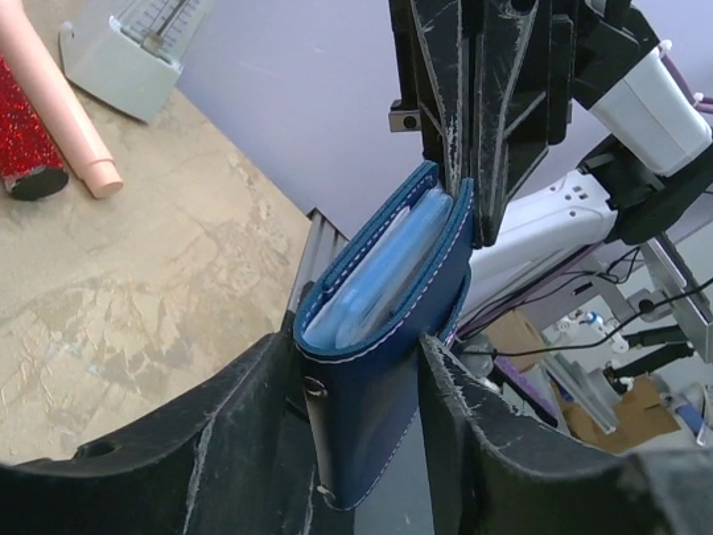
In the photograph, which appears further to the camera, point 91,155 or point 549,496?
point 91,155

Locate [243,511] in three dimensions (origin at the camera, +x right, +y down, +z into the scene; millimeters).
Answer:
(-21, 46, 97)

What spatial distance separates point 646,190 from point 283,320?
0.377 metres

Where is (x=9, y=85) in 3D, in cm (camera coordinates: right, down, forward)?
(-25.0, -13.1, 37.6)

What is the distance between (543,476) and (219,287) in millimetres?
475

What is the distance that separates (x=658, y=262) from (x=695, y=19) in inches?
12.64

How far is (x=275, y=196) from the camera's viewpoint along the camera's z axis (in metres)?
0.719

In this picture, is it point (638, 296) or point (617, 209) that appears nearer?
point (617, 209)

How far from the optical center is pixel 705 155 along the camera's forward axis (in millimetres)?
430

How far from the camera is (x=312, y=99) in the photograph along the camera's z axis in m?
0.704

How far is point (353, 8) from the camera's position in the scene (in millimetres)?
648

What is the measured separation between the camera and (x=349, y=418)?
136mm

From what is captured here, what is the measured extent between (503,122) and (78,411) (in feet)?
0.947

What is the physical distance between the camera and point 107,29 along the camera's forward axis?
48.3 cm

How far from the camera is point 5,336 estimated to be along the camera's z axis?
30.2 cm

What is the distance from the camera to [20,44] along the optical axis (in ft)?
1.377

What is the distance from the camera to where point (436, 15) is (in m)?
0.174

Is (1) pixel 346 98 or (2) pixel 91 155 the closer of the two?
(2) pixel 91 155

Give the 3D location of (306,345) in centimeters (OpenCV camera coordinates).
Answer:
(-1.2, 1.9, 12.4)

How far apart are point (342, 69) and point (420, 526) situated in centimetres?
55.4

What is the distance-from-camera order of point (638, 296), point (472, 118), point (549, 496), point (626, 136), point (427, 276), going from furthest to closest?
1. point (638, 296)
2. point (626, 136)
3. point (472, 118)
4. point (427, 276)
5. point (549, 496)

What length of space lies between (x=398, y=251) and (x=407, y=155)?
2.064ft

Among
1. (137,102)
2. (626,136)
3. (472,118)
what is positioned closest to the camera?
(472,118)
